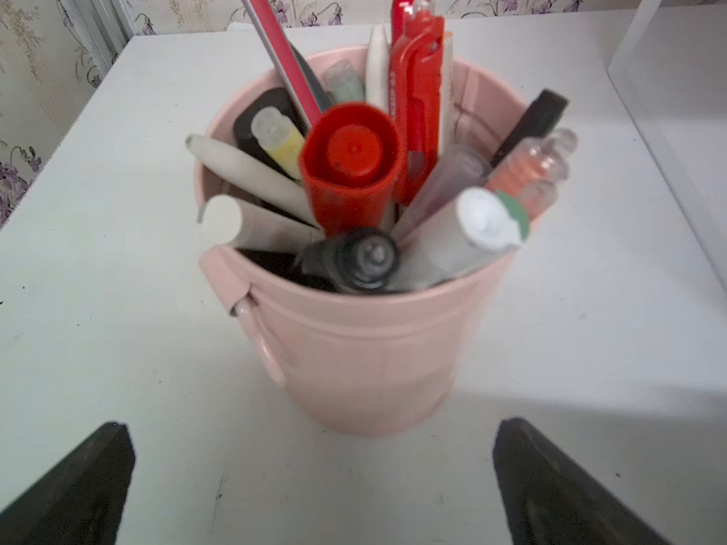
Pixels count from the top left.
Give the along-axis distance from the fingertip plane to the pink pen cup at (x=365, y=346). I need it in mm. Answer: 6 mm
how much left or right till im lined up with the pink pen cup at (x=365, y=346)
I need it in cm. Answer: right: 1.2 cm
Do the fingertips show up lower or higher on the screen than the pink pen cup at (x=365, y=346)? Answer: lower
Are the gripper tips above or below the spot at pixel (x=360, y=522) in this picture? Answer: above
